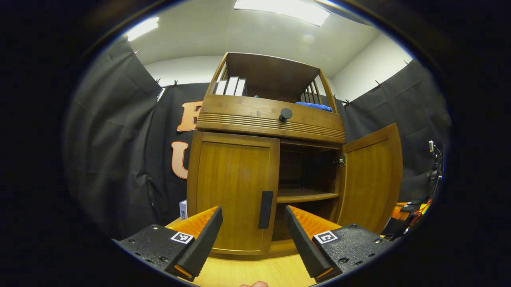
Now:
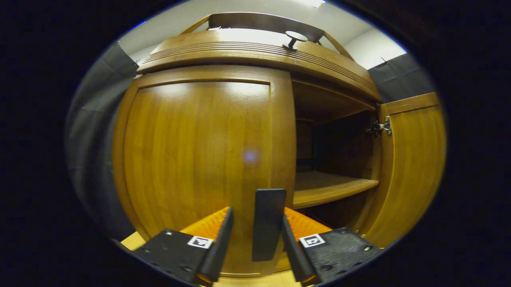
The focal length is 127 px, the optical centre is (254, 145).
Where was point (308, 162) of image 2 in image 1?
[299, 182]
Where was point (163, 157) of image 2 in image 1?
[222, 178]
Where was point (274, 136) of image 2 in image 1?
[269, 171]
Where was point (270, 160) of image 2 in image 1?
[267, 181]
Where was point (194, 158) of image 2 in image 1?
[237, 179]
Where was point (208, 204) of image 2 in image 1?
[240, 198]
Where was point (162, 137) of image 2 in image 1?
[221, 170]
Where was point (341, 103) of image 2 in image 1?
[313, 147]
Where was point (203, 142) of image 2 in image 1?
[241, 173]
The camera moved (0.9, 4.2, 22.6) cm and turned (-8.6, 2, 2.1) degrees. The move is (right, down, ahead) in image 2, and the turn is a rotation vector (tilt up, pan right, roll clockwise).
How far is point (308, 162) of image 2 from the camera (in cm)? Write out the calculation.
In image 1: (299, 182)
Lens distortion: too large to triangulate
Depth ≈ 51.7 cm
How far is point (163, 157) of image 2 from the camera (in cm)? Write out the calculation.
In image 1: (222, 178)
Lens distortion: too large to triangulate
Depth ≈ 12.5 cm
